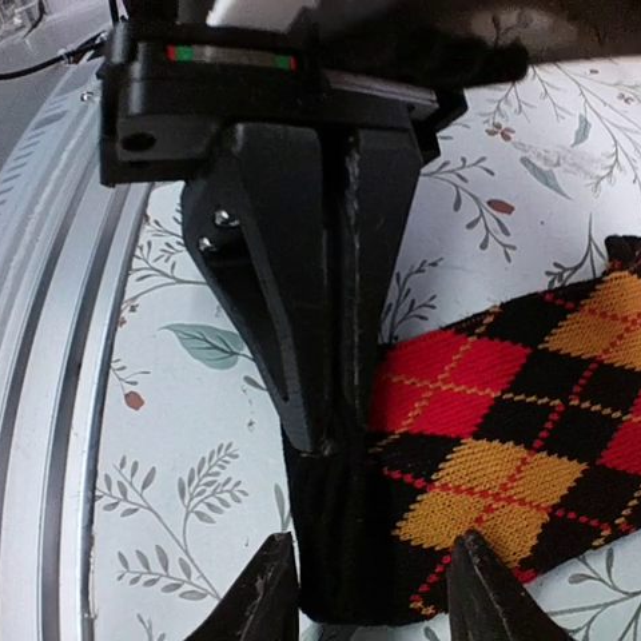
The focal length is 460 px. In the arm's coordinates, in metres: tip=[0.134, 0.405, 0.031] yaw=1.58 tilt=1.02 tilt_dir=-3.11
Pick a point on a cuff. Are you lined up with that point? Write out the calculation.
Cuff: at (341, 536)
Spot straight below the gripper: (375, 552)
Offset right in the image ~ -0.008 m
Offset up in the image ~ 0.004 m
Image right, in the arm's axes = (cos(yaw), sin(yaw)) = (cos(1.58), sin(1.58)) = (-0.009, 1.000)
Image up, in the arm's axes = (-sin(yaw), cos(yaw)) = (-1.000, -0.009)
Move = offset right * image right + offset up * image up = -0.008 * (-0.009, 1.000) + 0.004 * (-1.000, -0.009) = (-0.004, -0.008) m
Target = tip + move = (0.134, 0.405) + (-0.004, -0.008) = (0.130, 0.397) m
Length of the move = sqrt((-0.004)**2 + (-0.008)**2) = 0.009 m
Lined up (within 0.02 m)? 0.009 < 0.02, so yes
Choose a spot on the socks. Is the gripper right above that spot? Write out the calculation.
Socks: at (580, 402)
Spot straight below the gripper: (375, 552)
Offset right in the image ~ 0.059 m
Offset up in the image ~ 0.037 m
Image right, in the arm's axes = (cos(yaw), sin(yaw)) = (cos(1.58), sin(1.58)) = (-0.009, 1.000)
Image up, in the arm's axes = (-sin(yaw), cos(yaw)) = (-1.000, -0.009)
Move = offset right * image right + offset up * image up = 0.059 * (-0.009, 1.000) + 0.037 * (-1.000, -0.009) = (-0.038, 0.059) m
Target = tip + move = (0.134, 0.405) + (-0.038, 0.059) = (0.096, 0.464) m
Length of the move = sqrt((-0.038)**2 + 0.059**2) = 0.070 m
Lined up (within 0.02 m)? 0.070 >= 0.02, so no
